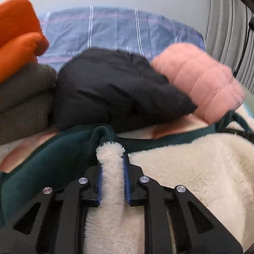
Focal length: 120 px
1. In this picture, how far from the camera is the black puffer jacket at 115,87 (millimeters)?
135 mm
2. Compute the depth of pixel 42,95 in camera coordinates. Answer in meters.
0.159 m
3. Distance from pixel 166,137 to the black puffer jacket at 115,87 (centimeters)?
9.2 cm
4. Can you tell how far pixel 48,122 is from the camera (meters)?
0.165 m
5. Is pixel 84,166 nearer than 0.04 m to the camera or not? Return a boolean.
False
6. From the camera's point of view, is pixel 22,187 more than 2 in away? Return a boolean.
True
